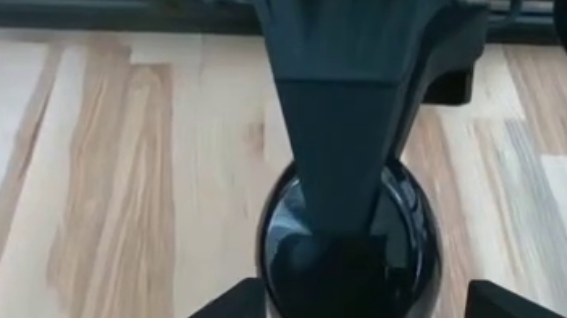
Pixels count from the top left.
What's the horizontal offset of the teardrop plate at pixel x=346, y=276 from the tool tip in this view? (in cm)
It comes to 0.5 centimeters left.
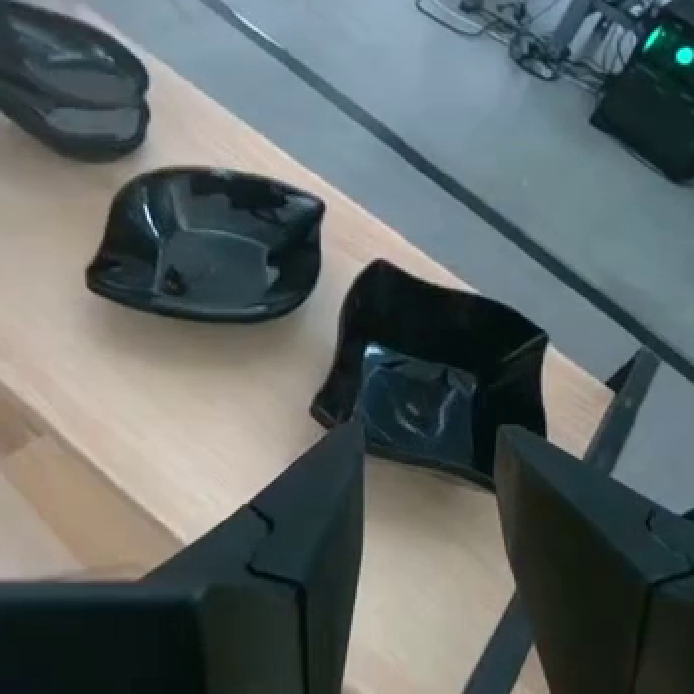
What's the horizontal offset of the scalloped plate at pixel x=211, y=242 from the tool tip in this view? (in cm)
It comes to 7.9 centimeters left.
